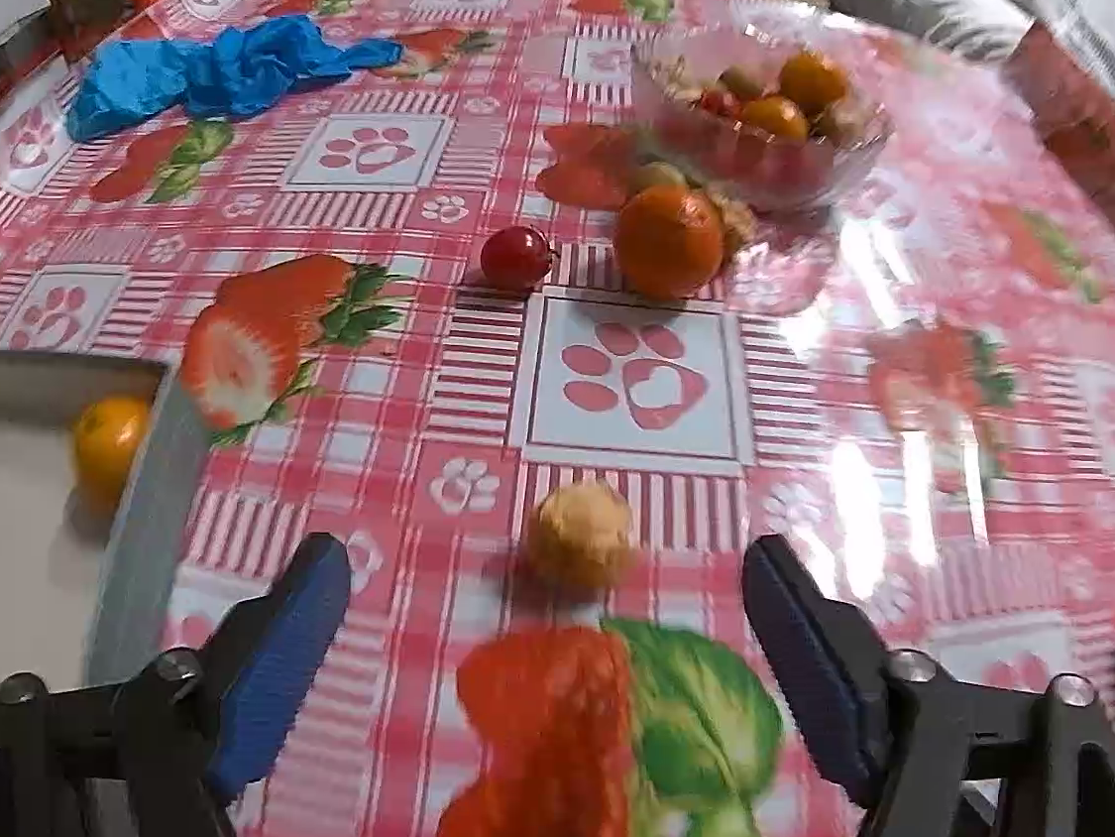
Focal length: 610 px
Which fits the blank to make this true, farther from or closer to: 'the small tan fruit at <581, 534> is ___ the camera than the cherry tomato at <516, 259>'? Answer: closer to
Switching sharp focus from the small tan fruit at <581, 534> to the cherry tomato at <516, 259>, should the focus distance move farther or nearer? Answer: farther
